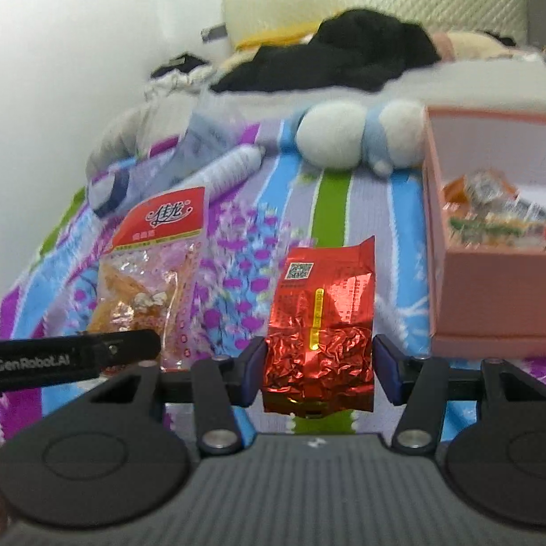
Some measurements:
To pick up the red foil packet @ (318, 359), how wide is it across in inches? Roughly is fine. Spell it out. two inches
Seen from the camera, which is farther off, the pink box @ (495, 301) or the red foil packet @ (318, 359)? the pink box
